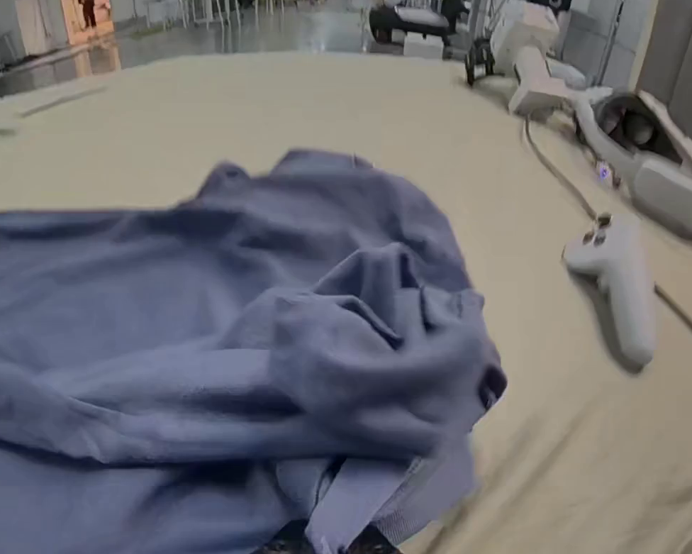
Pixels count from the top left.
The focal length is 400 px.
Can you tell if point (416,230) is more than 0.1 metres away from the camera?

yes

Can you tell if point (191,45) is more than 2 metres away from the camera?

yes

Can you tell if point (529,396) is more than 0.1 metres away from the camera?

yes

